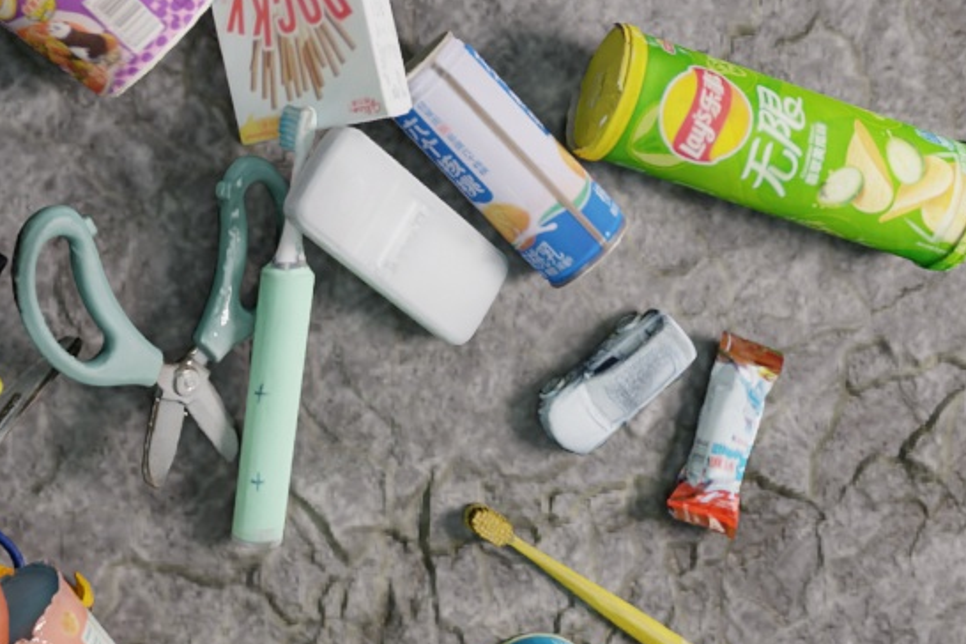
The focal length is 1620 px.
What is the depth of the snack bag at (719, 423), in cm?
86.5
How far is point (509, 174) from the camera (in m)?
0.792
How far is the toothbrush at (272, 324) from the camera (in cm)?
79.6
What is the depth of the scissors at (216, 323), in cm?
77.3
